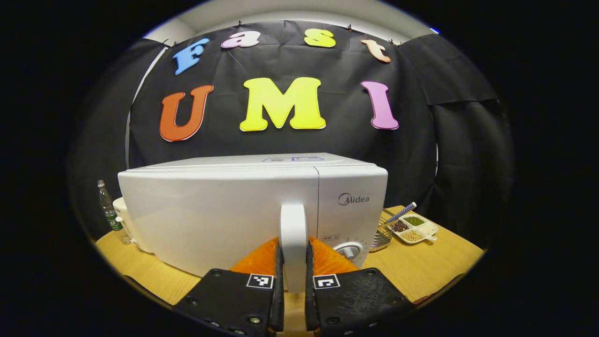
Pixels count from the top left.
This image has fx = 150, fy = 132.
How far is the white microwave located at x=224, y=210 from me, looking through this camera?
~12.2cm
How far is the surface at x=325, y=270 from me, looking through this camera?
~7.9cm
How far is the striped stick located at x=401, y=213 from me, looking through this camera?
~23.2cm
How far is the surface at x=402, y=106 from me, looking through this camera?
~55.4cm
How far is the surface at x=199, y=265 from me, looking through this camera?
~13.2cm
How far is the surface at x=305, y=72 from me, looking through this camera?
~52.9cm
